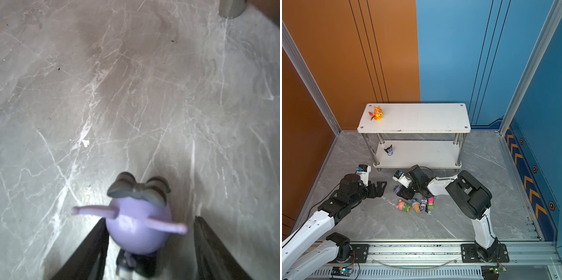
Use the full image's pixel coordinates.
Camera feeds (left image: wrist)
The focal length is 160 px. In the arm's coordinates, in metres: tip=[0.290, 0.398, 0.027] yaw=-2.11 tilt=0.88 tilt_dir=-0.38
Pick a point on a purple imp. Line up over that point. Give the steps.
Purple imp: at (138, 230)
Going straight down, the gripper lands at: (149, 225)
Gap right in the picture ≈ -0.001 m
Gap up in the picture ≈ 0.001 m
Picture right, in the arm's axes = (cos(yaw), sin(yaw)) = (cos(-2.11), sin(-2.11)) = (-0.513, -0.858)
Picture up, in the arm's axes = (-sin(yaw), cos(yaw)) = (0.858, -0.513)
Move = gap right × picture right + gap up × picture up = -0.001 × (-0.513, -0.858) + 0.001 × (0.858, -0.513) = (0.001, 0.000) m
New position = tip + move = (0.290, 0.398) + (0.001, 0.000) = (0.291, 0.398) m
Length of the move = √(0.001² + 0.000²) = 0.001 m
Already lined up (within 0.02 m)? 0.001 < 0.02, so yes
